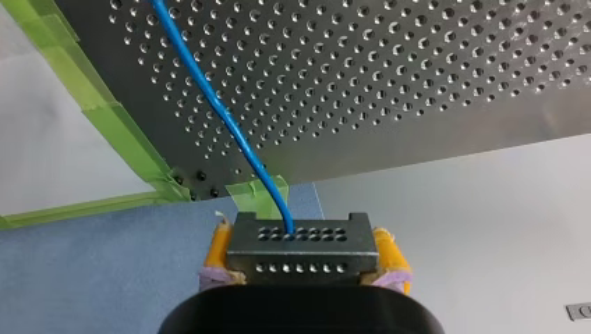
Seen from the camera, the perforated table seen at x=418, y=84 lies at a depth of 36.5 cm.
Taking the surface at x=385, y=22 as the reference, the surface at x=21, y=260 is farther away by 34.1 cm.
Between the surface at x=77, y=195 and the perforated table seen at x=418, y=84, the distance is 42.2 cm.
Measured from the camera, the surface at x=397, y=16 is 32.0 cm away.
The real-world distance between the surface at x=225, y=131 and the surface at x=397, y=16 is approximately 19.4 cm.
